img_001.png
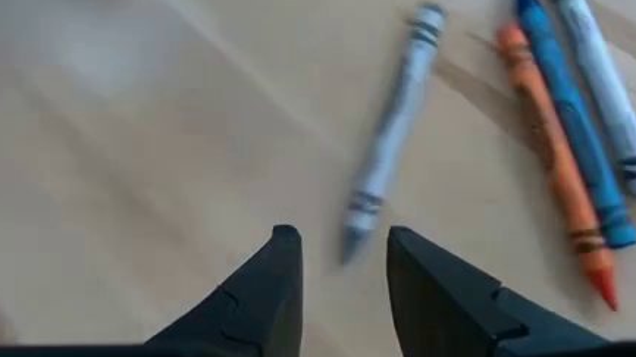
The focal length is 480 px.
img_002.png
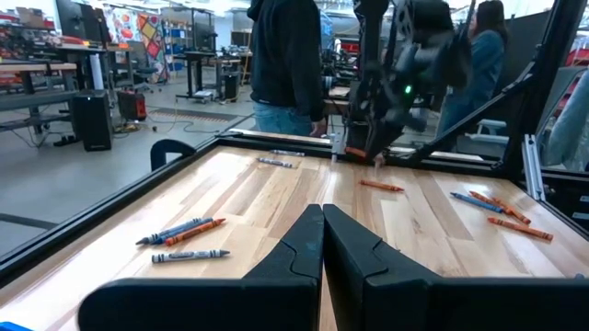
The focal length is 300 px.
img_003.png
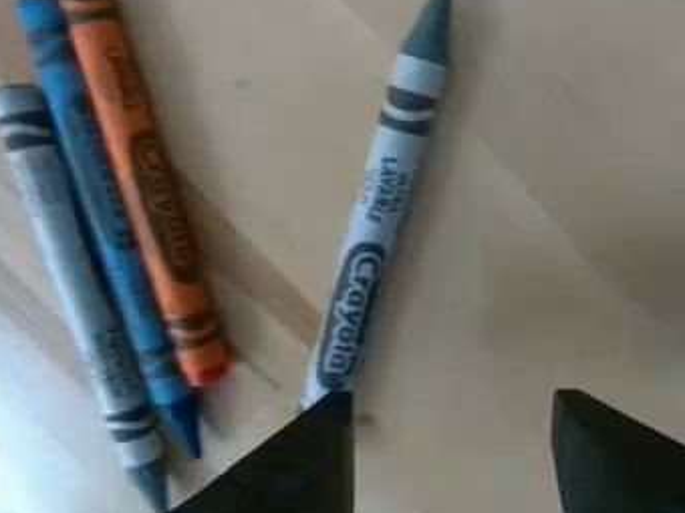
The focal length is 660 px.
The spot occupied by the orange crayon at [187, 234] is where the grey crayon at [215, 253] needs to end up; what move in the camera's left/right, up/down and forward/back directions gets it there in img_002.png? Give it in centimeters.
4.9cm left; 1.6cm up; 3.4cm forward
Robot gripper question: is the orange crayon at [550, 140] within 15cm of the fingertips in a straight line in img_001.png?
yes
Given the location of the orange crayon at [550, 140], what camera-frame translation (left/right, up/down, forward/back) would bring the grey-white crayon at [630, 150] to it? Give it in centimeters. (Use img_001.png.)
2.1cm left; 0.3cm up; 0.7cm forward
